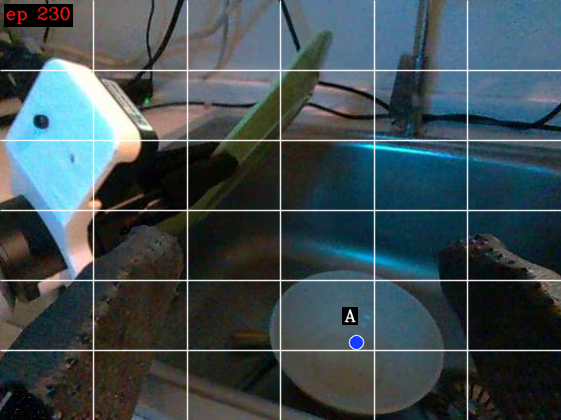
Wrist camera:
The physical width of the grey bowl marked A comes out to 17 cm.
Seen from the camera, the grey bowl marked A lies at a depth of 41 cm.
